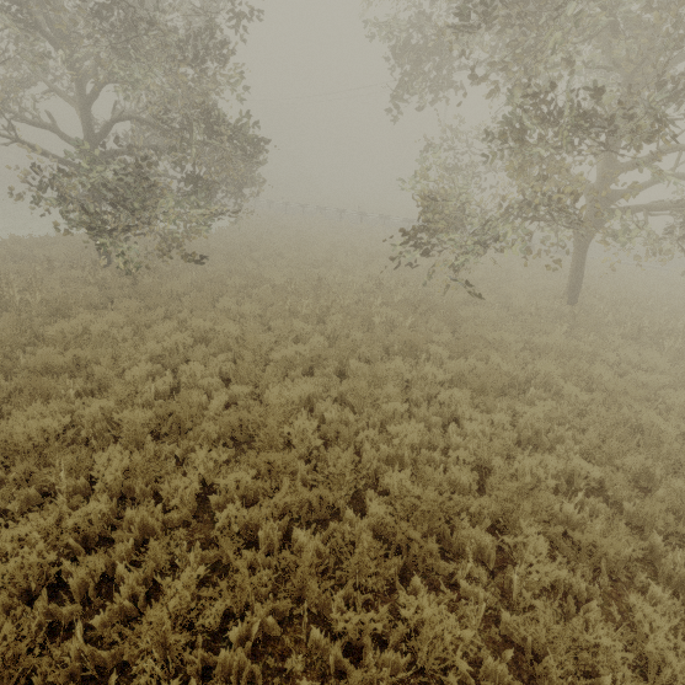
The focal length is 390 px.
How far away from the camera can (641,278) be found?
53.8ft

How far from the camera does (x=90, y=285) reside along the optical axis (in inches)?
449

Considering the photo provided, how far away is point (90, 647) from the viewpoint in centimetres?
313

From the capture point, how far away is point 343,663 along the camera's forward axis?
10.9 ft

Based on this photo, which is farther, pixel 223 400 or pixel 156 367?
pixel 156 367

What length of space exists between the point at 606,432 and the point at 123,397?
7.94m

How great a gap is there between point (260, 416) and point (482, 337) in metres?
6.18

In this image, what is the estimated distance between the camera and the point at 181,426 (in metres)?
5.88

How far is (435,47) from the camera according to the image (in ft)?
39.9

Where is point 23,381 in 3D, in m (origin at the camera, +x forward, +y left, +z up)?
(6.30, 5.24, -0.65)

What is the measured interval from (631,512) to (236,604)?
5.05 m

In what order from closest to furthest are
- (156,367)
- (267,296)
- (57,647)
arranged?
(57,647)
(156,367)
(267,296)

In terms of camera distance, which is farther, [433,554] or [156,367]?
[156,367]

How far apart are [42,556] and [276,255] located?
48.2ft

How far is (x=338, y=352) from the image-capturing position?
8.41 meters

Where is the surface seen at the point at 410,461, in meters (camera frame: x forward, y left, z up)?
(5.41, -0.92, -1.65)

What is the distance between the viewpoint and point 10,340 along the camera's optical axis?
8039 millimetres

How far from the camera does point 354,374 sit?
770cm

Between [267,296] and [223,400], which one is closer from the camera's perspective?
[223,400]

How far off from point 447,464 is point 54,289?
40.6ft

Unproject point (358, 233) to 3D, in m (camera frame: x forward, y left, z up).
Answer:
(24.16, -0.93, 6.62)

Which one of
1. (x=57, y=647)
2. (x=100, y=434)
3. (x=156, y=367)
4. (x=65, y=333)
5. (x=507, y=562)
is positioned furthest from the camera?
(x=65, y=333)

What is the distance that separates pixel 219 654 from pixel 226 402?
4.43 m
